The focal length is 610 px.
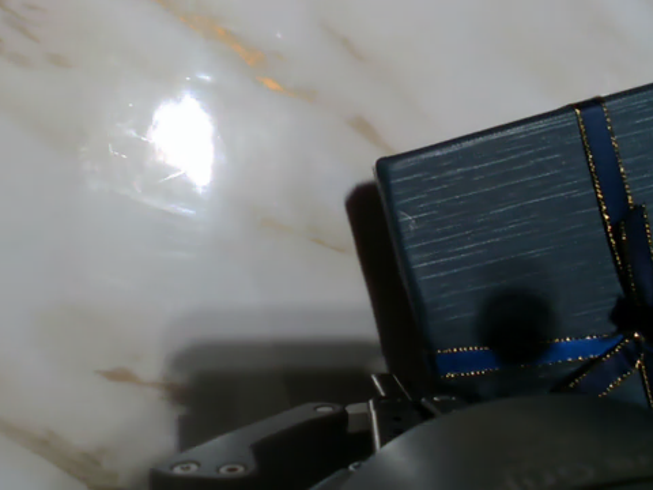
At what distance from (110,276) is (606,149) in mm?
200

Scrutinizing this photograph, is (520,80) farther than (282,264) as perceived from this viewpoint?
Yes

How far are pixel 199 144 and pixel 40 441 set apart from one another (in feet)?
0.47

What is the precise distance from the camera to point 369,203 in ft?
0.94

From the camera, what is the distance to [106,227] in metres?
0.26

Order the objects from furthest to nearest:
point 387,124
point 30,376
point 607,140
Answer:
point 387,124 > point 30,376 > point 607,140

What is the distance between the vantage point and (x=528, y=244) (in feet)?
0.72

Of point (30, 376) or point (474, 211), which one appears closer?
point (474, 211)

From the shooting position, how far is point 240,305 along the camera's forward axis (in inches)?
10.78

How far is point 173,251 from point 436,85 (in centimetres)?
14.4

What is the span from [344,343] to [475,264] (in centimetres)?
8.5

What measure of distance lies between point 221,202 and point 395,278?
3.45 inches

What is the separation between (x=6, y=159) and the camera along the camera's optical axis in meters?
0.26

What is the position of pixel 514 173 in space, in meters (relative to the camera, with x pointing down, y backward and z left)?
(-0.025, -0.220, -0.066)

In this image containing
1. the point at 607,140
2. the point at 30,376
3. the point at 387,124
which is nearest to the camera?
the point at 607,140

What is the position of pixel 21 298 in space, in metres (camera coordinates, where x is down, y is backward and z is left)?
(0.023, -0.255, 0.130)

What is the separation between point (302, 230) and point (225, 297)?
0.05 metres

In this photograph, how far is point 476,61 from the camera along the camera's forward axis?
29.8cm

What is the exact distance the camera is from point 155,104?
26.8 centimetres

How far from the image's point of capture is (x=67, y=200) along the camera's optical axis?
260 millimetres

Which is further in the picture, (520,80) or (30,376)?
(520,80)

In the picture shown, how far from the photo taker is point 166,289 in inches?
10.53

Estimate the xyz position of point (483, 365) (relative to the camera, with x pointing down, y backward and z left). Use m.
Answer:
(0.043, -0.223, -0.056)
